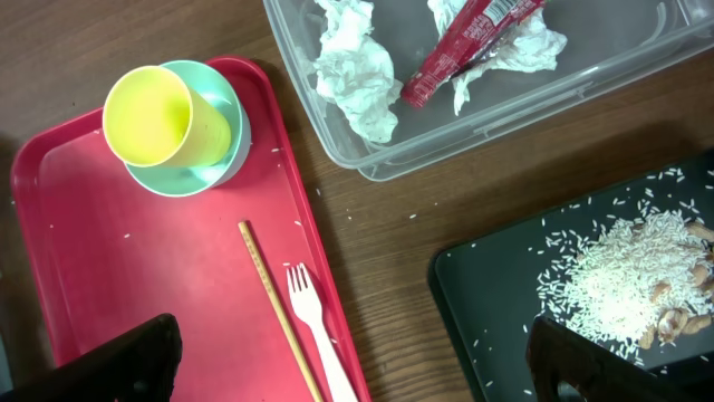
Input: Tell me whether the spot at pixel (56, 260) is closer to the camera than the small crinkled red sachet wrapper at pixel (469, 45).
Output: nope
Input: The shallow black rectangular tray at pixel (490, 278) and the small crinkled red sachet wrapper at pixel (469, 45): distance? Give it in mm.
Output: Straight line: 195 mm.
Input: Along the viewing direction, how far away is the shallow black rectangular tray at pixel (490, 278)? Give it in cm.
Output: Roughly 31.1 cm.
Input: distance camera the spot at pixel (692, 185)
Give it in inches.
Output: It's about 11.4 in away.
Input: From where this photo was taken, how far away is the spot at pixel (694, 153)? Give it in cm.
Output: About 29.1 cm.
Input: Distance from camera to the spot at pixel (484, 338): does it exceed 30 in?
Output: nope
